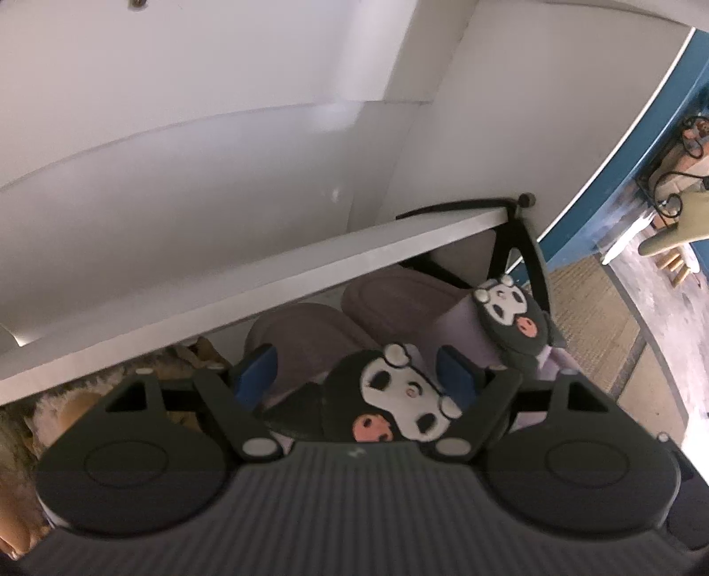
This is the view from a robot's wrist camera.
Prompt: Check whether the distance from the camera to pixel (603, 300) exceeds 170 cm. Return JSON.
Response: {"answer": false}

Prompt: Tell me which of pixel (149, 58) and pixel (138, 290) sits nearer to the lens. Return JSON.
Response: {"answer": "pixel (149, 58)"}

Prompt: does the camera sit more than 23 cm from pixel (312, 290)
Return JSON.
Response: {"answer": false}

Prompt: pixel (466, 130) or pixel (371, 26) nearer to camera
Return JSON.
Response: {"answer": "pixel (371, 26)"}

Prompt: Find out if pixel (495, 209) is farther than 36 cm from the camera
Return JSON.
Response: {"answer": false}

